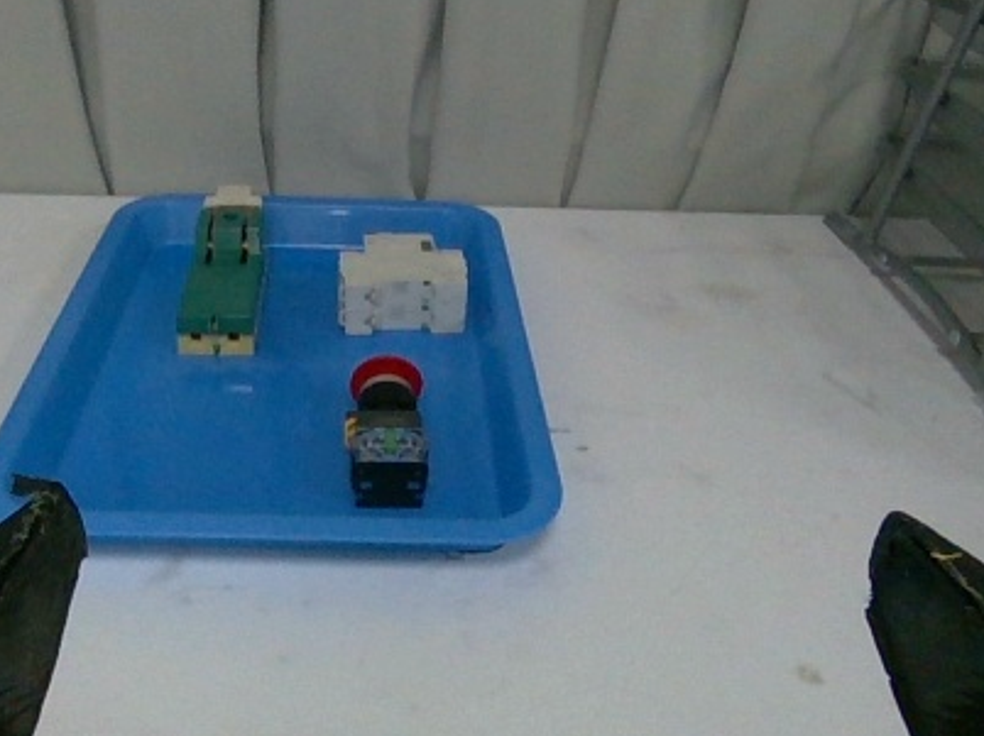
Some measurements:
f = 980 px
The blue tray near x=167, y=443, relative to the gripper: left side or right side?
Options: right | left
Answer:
left
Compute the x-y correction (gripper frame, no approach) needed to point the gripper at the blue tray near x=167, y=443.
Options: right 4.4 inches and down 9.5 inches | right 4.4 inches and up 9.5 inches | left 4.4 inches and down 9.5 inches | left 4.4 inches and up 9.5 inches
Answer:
left 4.4 inches and down 9.5 inches
